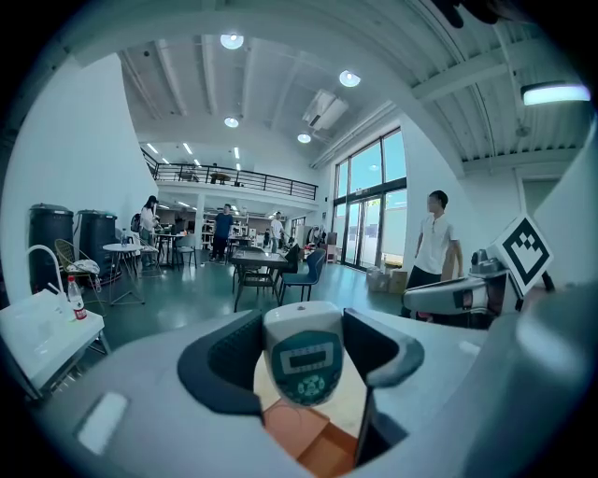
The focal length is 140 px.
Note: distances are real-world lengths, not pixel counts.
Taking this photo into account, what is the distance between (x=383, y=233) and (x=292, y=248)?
283.0 cm

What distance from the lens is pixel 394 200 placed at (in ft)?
10.877

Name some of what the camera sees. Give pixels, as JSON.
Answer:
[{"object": "remote control", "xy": [304, 355]}]

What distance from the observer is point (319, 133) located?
15.302 ft

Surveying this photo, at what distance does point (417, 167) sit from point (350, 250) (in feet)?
10.435

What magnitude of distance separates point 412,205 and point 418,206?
0.131m

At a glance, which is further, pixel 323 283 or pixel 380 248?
pixel 380 248

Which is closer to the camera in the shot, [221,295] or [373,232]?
[221,295]

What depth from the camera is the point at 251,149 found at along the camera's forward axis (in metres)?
5.133

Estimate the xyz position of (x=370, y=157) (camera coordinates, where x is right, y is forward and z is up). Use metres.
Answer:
(2.276, 3.989, 2.773)

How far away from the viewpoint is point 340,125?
422.1 cm

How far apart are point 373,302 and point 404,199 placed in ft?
8.910

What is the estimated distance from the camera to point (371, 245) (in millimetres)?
4004

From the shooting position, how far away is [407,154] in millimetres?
2540

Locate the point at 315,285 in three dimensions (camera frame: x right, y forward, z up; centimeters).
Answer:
(28.5, 278.3, -89.1)

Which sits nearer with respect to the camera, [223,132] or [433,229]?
[433,229]

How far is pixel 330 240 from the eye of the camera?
17.634 feet

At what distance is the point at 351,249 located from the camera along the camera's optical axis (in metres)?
4.736
